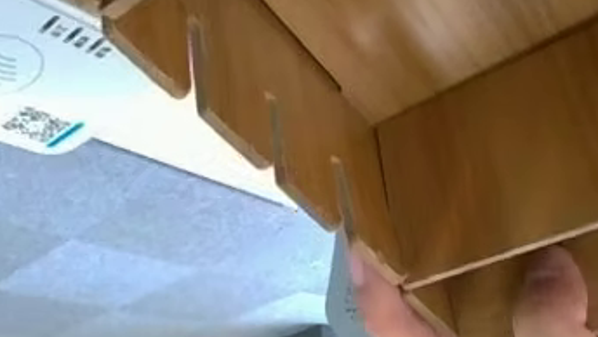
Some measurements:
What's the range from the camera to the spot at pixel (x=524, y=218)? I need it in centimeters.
20.5 centimeters.

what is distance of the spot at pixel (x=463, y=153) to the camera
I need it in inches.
8.8 inches.

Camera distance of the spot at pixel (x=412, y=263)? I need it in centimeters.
22.2 centimeters.

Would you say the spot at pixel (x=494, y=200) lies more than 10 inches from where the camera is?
Nope.

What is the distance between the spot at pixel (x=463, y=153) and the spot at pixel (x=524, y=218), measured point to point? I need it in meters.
0.029 meters.

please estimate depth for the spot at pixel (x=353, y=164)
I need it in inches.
8.8 inches.

